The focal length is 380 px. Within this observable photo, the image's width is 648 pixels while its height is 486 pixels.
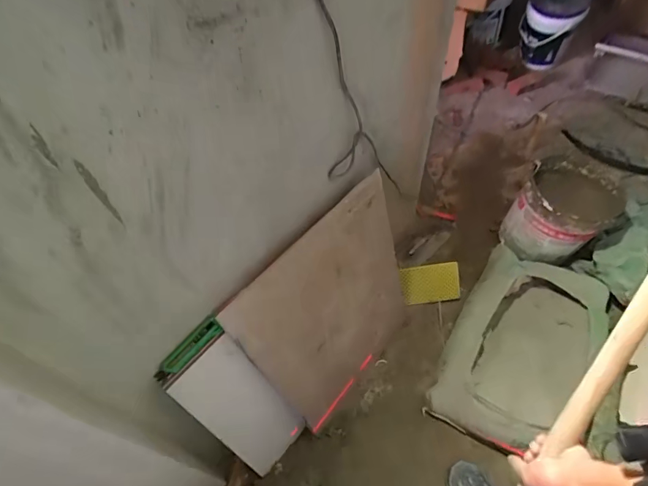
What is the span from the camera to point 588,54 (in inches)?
87.16

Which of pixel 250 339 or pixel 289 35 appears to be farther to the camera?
pixel 250 339

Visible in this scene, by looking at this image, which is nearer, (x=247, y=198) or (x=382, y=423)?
(x=247, y=198)

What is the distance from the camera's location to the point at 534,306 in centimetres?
132.7

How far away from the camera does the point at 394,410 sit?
1224 mm

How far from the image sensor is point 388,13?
801mm

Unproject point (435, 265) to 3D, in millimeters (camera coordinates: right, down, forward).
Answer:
(418, 84, 1423)

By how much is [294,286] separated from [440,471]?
2.440ft

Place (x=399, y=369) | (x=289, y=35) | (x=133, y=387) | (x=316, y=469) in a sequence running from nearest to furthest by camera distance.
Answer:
(x=289, y=35) → (x=133, y=387) → (x=316, y=469) → (x=399, y=369)

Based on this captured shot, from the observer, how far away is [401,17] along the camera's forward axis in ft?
2.81

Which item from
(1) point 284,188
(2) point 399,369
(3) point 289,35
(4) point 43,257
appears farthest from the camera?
(2) point 399,369

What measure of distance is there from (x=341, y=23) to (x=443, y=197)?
3.997 feet

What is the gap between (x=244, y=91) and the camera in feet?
1.79

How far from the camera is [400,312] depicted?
125.4 centimetres

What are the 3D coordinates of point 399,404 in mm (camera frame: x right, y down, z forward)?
(243, 524, 1234)

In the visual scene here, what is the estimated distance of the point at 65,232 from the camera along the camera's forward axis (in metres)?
0.46

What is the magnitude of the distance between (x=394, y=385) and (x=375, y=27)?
1.04m

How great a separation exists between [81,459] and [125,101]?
48.3cm

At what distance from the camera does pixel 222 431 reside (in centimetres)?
88.6

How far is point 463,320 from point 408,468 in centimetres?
48.1

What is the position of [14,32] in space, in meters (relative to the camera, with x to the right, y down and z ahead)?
(-0.260, -0.177, 0.320)

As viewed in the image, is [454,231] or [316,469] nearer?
[316,469]

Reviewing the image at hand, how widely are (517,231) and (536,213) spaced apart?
123 mm
